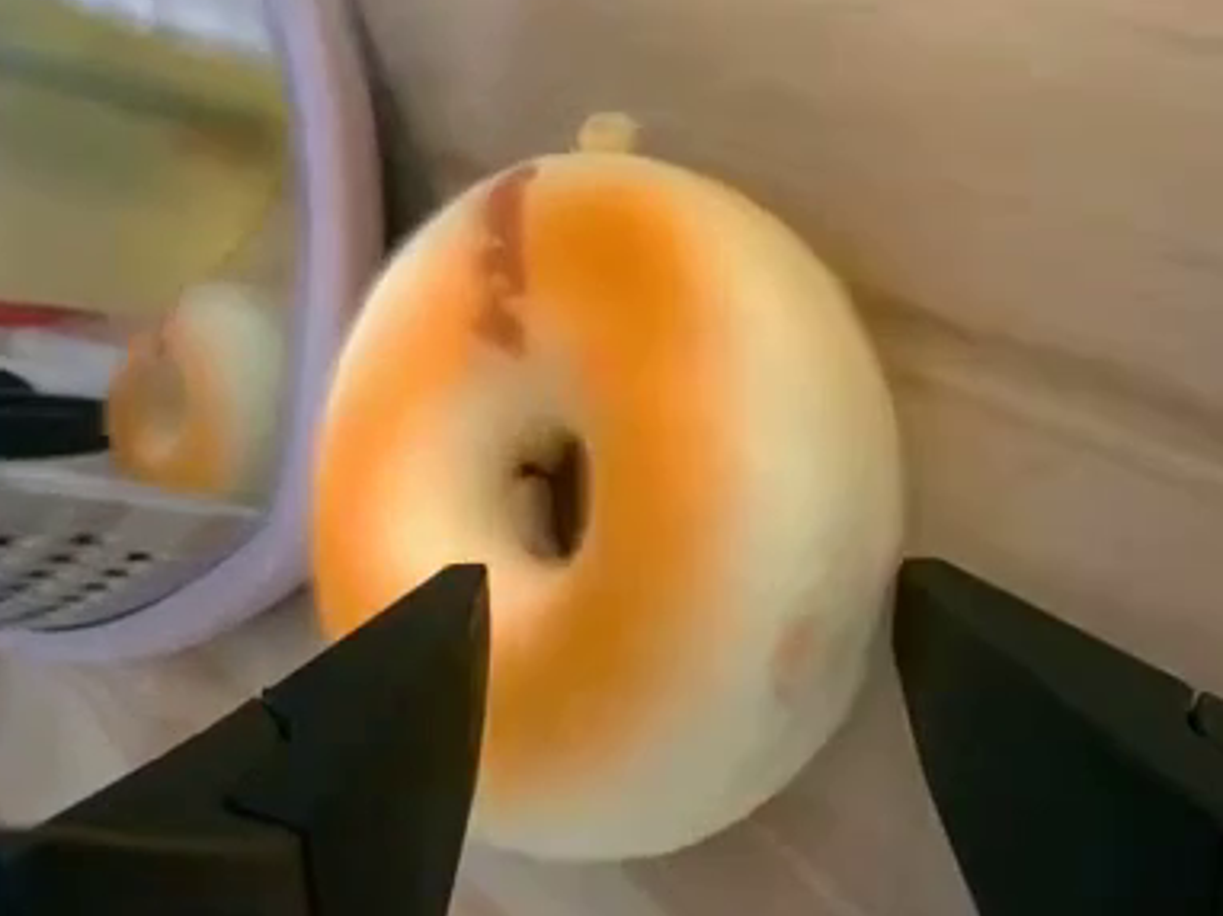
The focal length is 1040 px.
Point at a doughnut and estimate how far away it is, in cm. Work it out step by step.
Position in the image: (196, 401)
Endpoints: (189, 491), (202, 286)
Apparent size = sqrt((202 - 189)^2 + (491 - 286)^2) = 205 px
Physical size: about 3.2 cm
Distance = focal length * physical size / apparent size = 1040 * 3.2 / 205 = 16.2 cm
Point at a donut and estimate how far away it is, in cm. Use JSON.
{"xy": [609, 430], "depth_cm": 10.7}
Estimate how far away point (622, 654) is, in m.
0.103
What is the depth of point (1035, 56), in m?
0.106
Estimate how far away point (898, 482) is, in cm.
11.0
